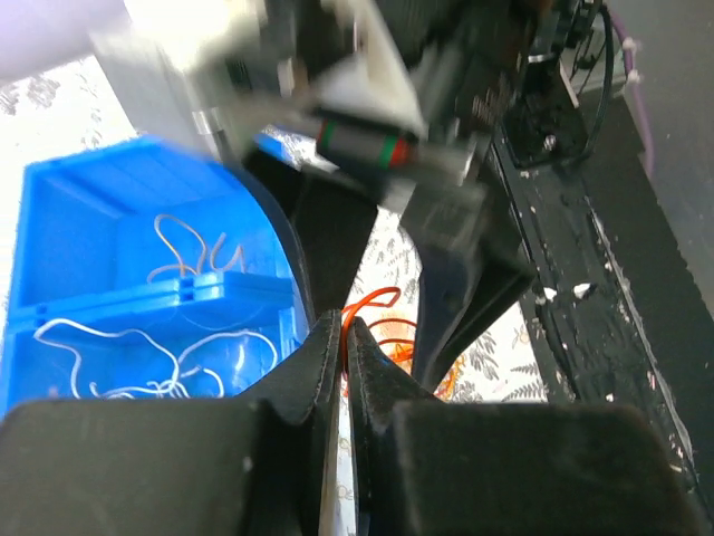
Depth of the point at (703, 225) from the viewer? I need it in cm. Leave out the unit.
37.4
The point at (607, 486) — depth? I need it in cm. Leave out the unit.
3.0
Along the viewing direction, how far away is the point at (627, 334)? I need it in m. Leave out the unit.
0.366
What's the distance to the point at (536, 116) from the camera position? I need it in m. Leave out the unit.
0.427
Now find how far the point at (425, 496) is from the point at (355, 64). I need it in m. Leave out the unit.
0.103
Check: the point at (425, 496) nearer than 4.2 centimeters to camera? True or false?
True
